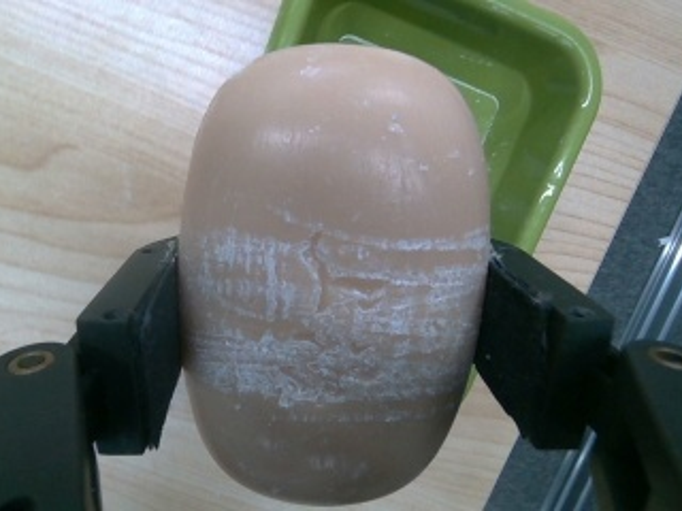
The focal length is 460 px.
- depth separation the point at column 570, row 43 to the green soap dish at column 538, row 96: 2.0 cm
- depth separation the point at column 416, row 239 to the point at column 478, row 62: 8.1 cm
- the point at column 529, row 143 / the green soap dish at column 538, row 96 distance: 1.5 cm
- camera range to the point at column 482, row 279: 8.6 cm
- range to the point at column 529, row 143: 15.5 cm
